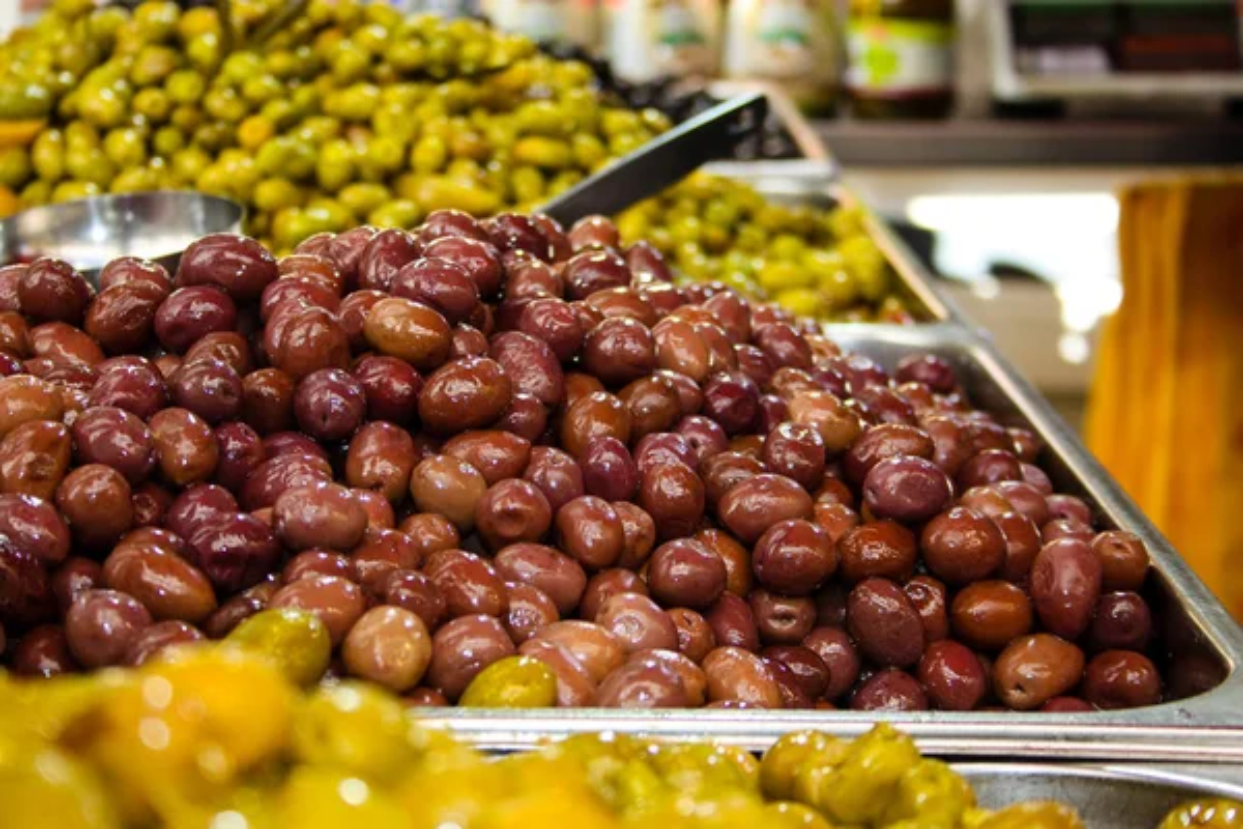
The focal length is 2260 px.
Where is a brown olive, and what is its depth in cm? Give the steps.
Location: (160, 583)
Opposite edges: (108, 558), (214, 608)
Size in the image = √((214 − 108)² + (608 − 558)²) = 117 px
Physical size ≈ 2.9 cm
Depth = focal length × physical size ÷ size in the image = 2260 × 2.9 ÷ 117 = 56.0 cm
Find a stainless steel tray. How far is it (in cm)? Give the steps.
Location: (831, 195)
Opposite edges: (721, 162), (964, 318)
Size in the image = √((964 − 721)² + (318 − 162)²) = 289 px
Physical size ≈ 13.3 cm
Depth = focal length × physical size ÷ size in the image = 2260 × 13.3 ÷ 289 = 104.0 cm
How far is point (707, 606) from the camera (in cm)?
61.2
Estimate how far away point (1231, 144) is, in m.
1.34
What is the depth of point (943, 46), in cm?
129.8
